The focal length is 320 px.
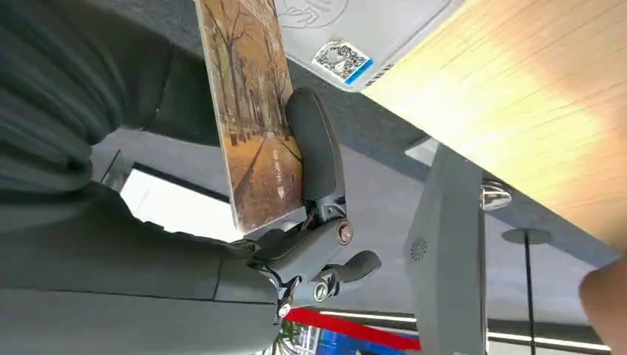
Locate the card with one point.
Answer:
(254, 111)

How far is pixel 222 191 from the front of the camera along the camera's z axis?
2.07m
